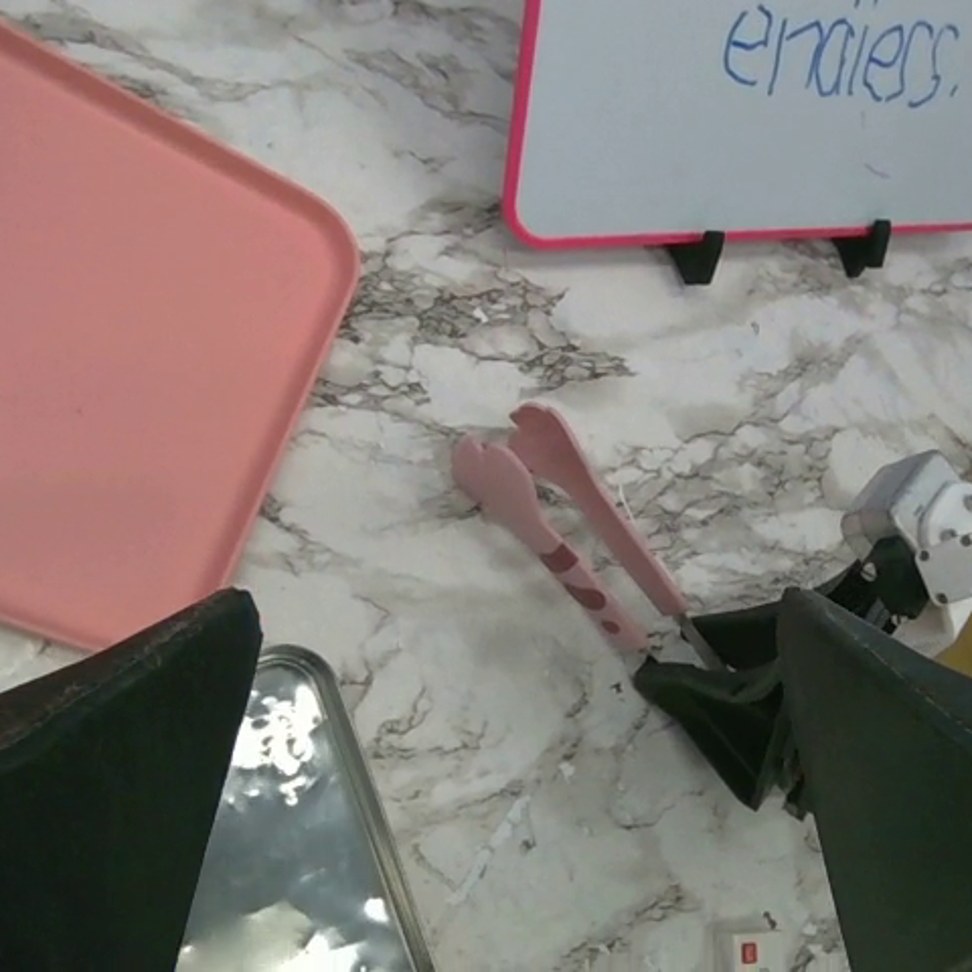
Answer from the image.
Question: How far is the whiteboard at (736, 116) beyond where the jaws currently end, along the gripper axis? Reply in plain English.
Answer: About 37.1 cm.

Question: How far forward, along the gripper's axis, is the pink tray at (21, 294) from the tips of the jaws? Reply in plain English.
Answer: 19.7 cm in the pointing direction.

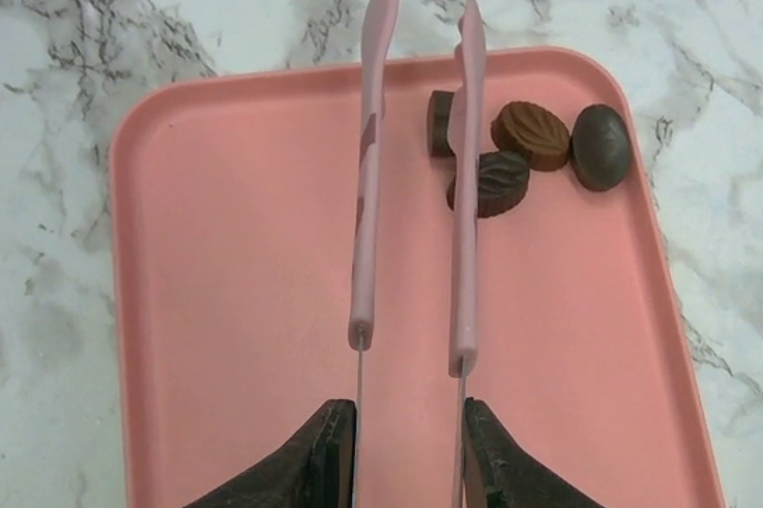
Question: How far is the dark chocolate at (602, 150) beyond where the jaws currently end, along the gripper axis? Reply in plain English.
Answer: About 13.9 cm.

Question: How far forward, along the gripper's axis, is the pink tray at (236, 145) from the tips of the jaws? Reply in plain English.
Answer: 14.9 cm in the pointing direction.

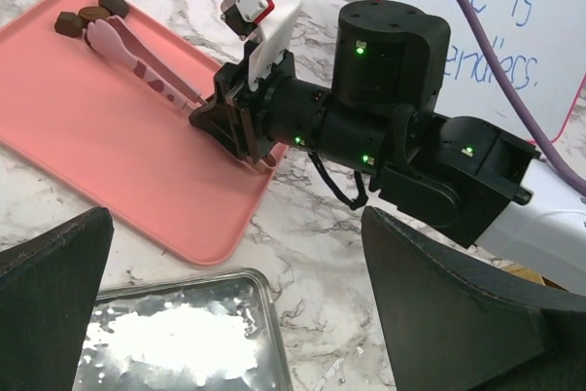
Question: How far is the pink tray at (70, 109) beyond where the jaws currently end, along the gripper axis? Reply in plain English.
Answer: About 22.3 cm.

